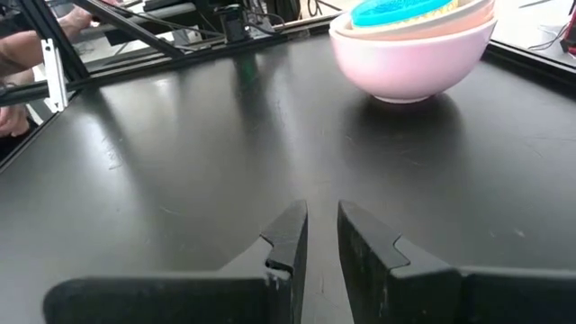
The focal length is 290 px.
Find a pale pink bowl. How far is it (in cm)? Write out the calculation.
Location: (405, 70)
Edge pixels: (340, 68), (480, 58)
Span in the image = sqrt((480 - 340)^2 + (68 - 58)^2) = 140 px
True span ≈ 14.8 cm
Depth = focal length * true span / span in the image = 290 * 14.8 / 140 = 30.7 cm
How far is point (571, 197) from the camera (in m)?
0.23
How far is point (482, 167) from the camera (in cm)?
26.9
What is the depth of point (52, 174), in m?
0.39
